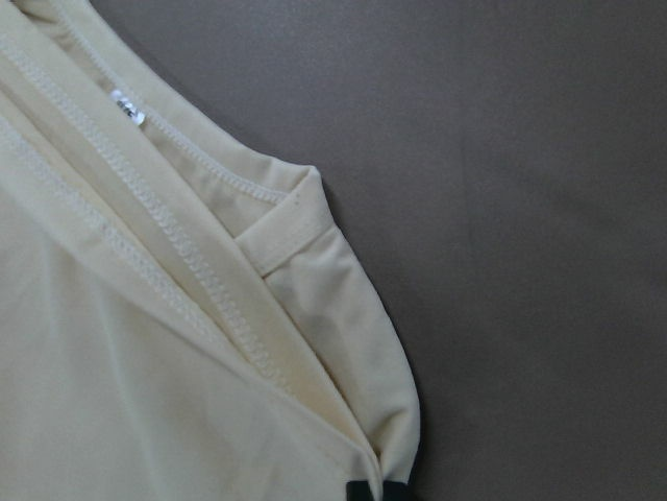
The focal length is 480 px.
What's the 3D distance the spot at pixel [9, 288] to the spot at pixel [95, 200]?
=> 5.5 centimetres
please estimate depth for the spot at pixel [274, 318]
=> 17.4 centimetres
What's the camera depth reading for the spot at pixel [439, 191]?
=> 16.4 centimetres
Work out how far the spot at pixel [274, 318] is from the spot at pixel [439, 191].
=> 7.3 centimetres
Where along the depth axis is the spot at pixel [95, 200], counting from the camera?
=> 19.5 centimetres
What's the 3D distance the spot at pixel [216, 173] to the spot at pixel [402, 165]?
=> 7.1 centimetres
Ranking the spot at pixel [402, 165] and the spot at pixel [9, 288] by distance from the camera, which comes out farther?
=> the spot at pixel [9, 288]
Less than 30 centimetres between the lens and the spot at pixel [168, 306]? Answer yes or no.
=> yes
